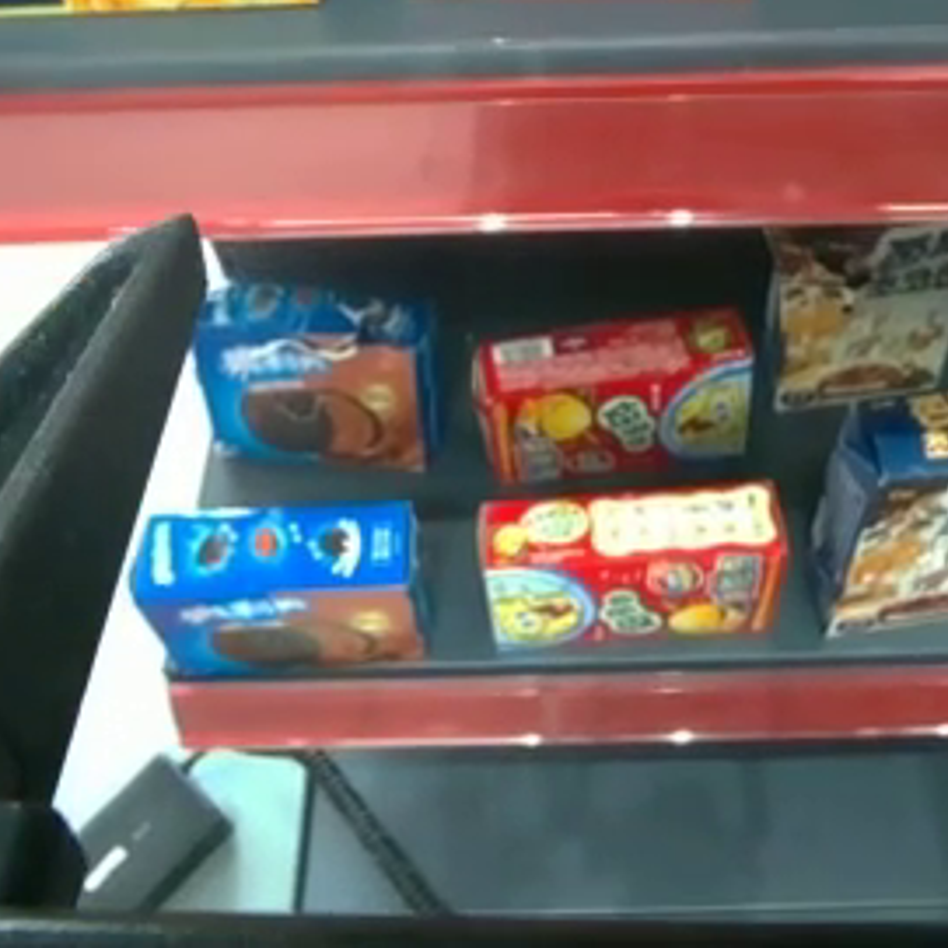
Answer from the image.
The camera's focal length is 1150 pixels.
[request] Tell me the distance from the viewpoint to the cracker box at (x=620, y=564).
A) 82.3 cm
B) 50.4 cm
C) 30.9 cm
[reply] B
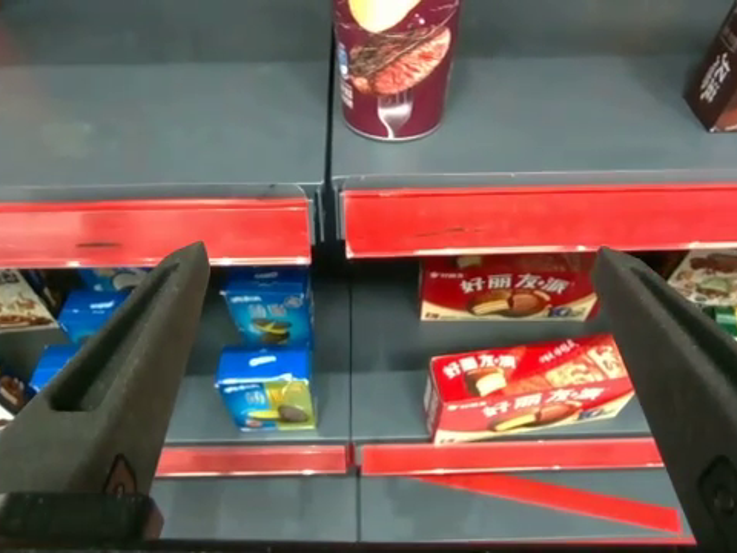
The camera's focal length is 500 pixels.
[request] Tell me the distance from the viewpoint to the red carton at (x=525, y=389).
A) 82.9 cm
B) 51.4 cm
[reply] B
